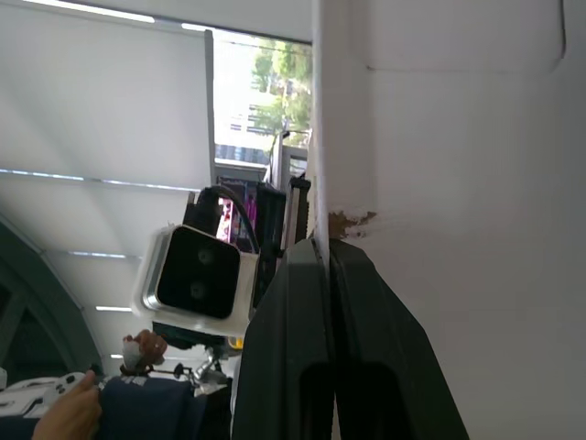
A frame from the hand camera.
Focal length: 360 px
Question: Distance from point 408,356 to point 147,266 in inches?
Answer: 5.6 inches

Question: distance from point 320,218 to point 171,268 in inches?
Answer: 4.2 inches

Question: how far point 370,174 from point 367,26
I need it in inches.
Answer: 2.3 inches

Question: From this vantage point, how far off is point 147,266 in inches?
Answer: 6.8 inches

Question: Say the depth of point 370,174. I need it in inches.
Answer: 4.9 inches

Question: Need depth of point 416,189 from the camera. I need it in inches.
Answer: 5.0 inches

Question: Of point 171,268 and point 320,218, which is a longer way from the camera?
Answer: point 171,268

